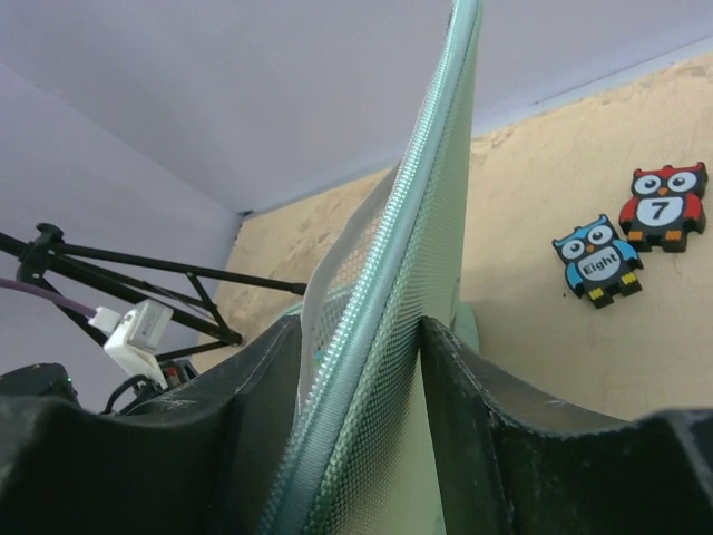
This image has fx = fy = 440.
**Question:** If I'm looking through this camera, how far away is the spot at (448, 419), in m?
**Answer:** Roughly 0.10 m.

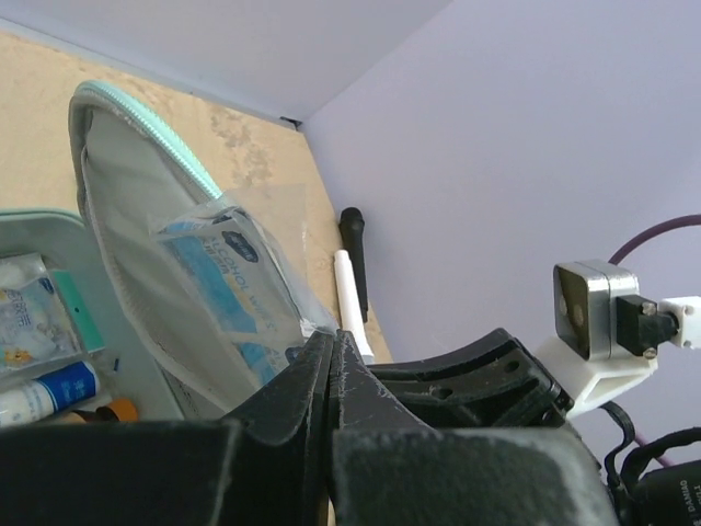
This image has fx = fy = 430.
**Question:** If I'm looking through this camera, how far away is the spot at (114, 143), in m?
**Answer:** Roughly 0.19 m.

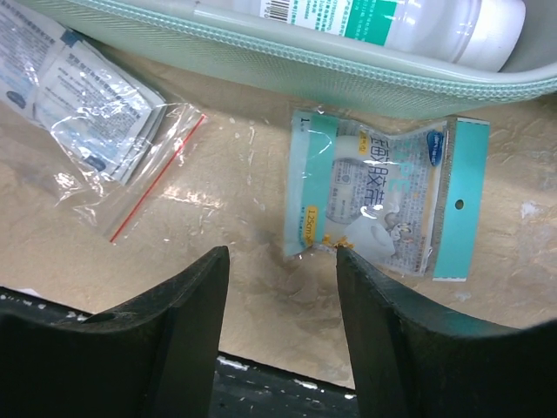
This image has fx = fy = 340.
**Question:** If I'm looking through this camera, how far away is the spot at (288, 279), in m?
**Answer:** Roughly 0.18 m.

